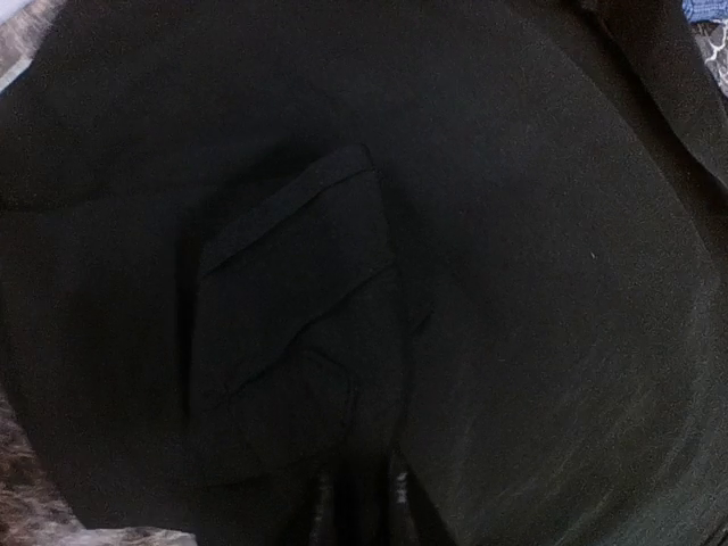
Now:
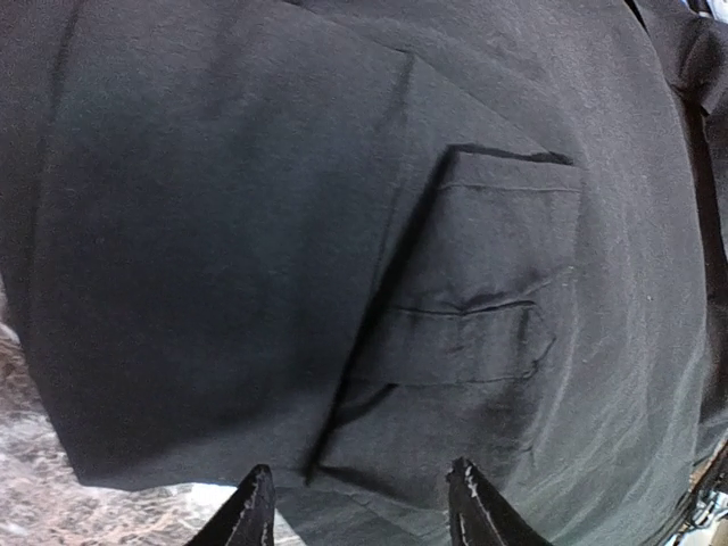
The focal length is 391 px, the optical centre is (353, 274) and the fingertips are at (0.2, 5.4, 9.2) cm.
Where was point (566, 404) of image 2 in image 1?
[485, 417]
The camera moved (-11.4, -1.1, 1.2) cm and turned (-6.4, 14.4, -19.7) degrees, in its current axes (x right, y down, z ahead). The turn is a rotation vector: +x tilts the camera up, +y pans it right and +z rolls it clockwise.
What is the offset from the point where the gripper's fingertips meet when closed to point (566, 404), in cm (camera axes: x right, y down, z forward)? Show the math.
Same point in image 1: (485, 417)
Lens distortion: too large to triangulate
Depth by eye ~ 18.0 cm
Right of the camera ~ 11.4 cm
Down from the camera ~ 6.9 cm
Offset = (right, down, depth) - fingertips = (11.4, 6.9, 18.0) - (0.2, 5.4, 9.2) = (11.2, 1.5, 8.8) cm
Is that point where the fingertips would close? no
